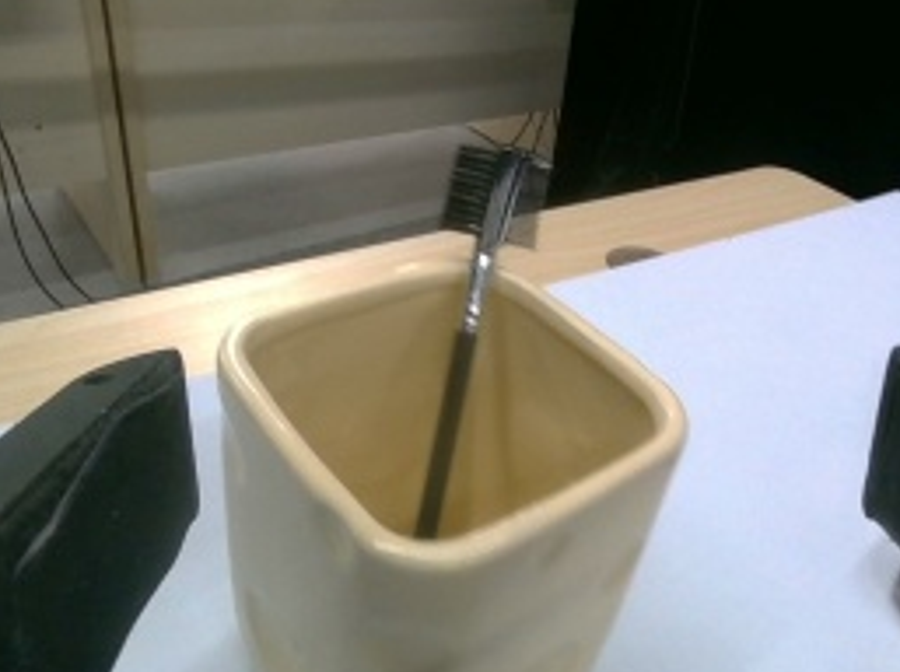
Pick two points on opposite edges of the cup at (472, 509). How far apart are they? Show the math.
Actual size ≈ 9.3 cm
Endpoints: (229, 509), (656, 509)
Apparent size = 656 - 229 = 427 px
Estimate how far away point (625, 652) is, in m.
0.234
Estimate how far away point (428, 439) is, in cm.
21.8
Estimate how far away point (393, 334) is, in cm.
19.4
